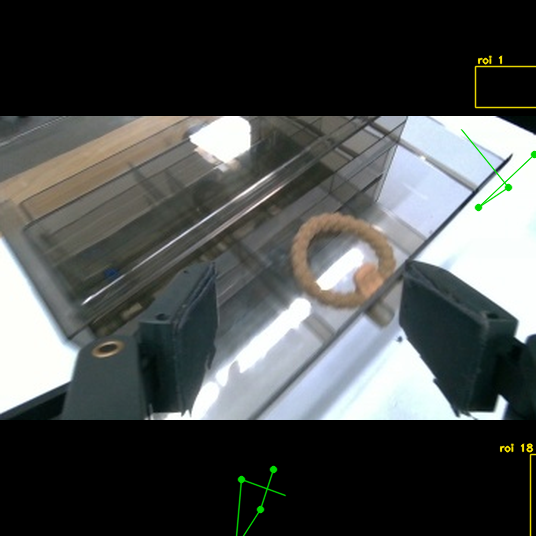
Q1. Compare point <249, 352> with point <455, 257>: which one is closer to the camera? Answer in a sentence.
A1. I'd say point <249, 352>.

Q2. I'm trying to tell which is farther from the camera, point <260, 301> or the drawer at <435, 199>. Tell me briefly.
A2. The drawer at <435, 199>, I'd say.

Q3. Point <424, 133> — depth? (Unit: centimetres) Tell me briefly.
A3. Close to 20.8 centimetres.

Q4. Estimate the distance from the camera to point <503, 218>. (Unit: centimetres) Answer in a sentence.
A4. It's roughly 27.5 centimetres from the lens.

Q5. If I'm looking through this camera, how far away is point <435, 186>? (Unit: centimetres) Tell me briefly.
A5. Depth: 29.6 centimetres.

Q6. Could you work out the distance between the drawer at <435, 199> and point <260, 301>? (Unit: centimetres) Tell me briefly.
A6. approx 18.9 centimetres

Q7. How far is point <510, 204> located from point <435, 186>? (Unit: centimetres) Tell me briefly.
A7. Roughly 6.7 centimetres.

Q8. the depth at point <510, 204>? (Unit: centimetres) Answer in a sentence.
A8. It's roughly 28.4 centimetres from the lens.

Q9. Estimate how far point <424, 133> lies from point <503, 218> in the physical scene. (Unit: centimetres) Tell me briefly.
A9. Close to 13.3 centimetres.

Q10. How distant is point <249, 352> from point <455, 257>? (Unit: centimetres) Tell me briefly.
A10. approx 18.2 centimetres

